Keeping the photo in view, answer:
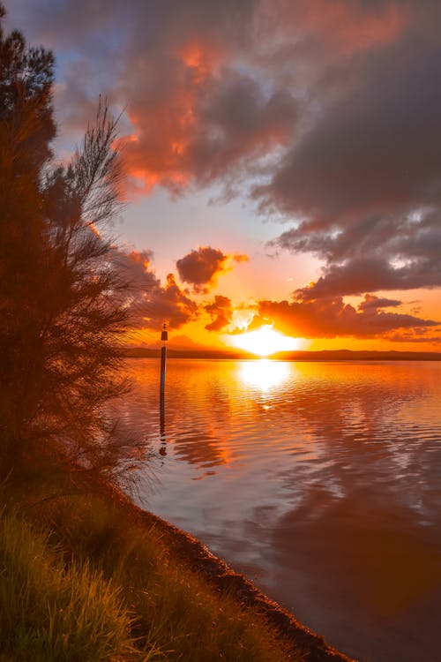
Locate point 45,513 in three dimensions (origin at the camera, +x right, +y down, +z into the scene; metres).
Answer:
(-2.61, 2.71, 7.34)

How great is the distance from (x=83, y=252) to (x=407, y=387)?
55452 mm

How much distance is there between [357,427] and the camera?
85.5 feet

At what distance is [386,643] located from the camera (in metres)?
7.06

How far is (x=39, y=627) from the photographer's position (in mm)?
4090

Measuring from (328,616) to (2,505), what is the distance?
5.25 meters

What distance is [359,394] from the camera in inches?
1897

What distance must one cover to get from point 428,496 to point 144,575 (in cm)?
1019

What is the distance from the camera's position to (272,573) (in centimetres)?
920

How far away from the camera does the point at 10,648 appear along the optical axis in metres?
3.80

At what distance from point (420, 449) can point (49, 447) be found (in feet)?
54.4

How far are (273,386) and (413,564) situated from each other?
5332cm

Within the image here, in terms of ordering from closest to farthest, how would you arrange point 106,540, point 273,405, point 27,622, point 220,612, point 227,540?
point 27,622, point 220,612, point 106,540, point 227,540, point 273,405

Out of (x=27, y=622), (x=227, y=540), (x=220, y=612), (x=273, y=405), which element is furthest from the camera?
(x=273, y=405)

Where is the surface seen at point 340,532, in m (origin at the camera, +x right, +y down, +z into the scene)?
(2.72, 4.59, 11.20)

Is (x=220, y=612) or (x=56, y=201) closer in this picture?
(x=220, y=612)

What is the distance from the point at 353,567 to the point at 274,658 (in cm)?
472

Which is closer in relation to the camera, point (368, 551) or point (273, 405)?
point (368, 551)

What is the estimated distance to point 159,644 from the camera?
4668mm

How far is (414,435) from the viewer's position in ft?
77.4

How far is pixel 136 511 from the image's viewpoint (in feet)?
36.1

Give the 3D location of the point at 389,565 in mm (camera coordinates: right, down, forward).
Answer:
(3262, 4522, 9508)

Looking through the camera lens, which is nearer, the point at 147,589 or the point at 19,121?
the point at 147,589
